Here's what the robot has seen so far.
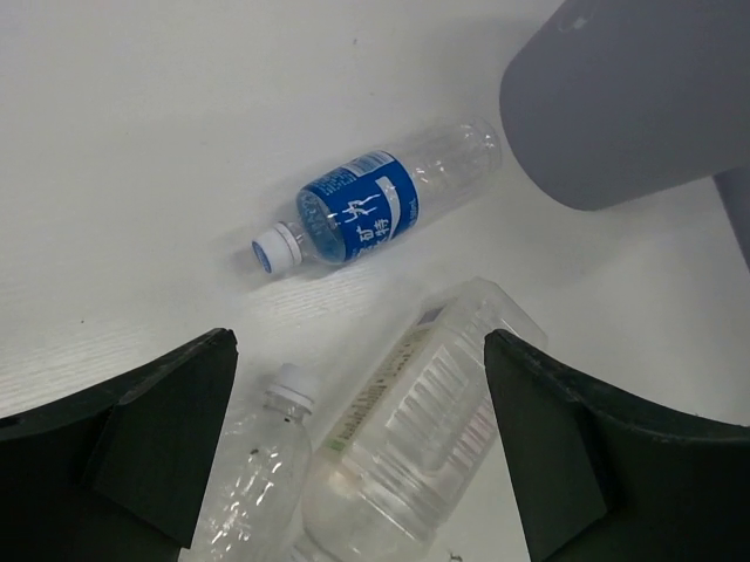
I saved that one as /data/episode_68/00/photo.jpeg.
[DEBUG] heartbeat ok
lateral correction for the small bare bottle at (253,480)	left
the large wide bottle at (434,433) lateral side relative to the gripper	right
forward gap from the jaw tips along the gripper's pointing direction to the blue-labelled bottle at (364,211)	152 millimeters
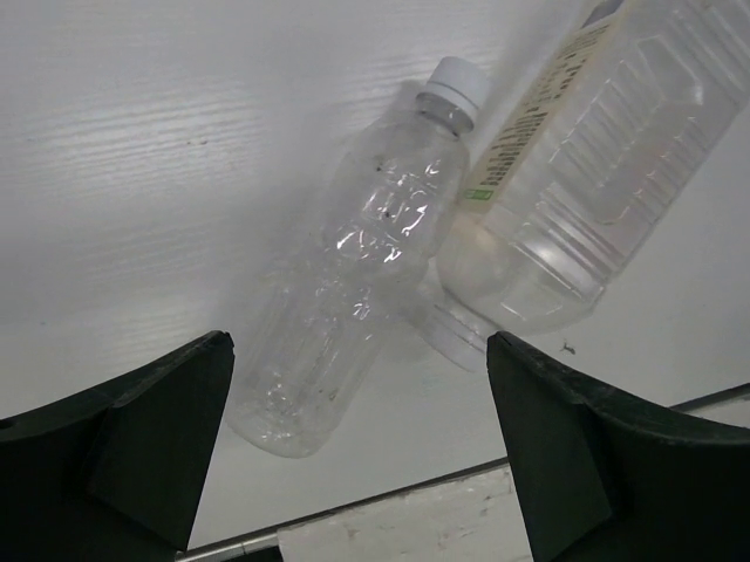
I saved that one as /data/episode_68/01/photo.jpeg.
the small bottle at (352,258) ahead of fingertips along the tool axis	91 millimeters
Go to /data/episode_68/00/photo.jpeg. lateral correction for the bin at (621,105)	right
